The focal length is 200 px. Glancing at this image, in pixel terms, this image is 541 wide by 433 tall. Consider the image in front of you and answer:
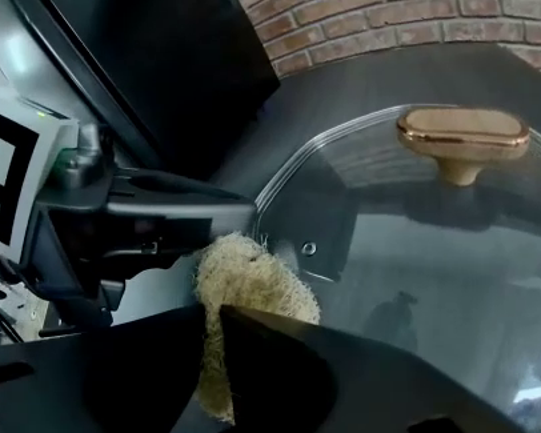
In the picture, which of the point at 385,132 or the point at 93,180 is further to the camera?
the point at 385,132

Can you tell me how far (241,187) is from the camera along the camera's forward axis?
245 millimetres

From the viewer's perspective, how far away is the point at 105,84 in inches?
5.57

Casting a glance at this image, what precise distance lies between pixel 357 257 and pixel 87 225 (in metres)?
0.160

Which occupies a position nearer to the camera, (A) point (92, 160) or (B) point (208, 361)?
(A) point (92, 160)

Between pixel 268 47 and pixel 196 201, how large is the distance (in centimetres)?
65.8

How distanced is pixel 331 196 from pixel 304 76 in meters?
0.485

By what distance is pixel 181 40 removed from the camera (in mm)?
207

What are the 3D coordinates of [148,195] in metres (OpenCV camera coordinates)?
(-0.065, -0.011, 0.094)

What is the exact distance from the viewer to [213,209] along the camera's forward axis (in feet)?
0.370

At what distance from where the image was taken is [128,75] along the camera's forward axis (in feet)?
0.524

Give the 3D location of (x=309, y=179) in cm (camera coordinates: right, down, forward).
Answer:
(4.1, -3.8, 20.7)

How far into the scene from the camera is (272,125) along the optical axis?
0.341m

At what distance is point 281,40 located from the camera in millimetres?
490

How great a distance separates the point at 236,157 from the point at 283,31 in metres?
0.482

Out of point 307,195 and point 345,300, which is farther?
point 307,195

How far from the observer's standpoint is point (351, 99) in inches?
11.82

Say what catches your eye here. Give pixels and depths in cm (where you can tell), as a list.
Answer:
- lid (459, 269)
- scrubber (252, 275): 11.4 cm
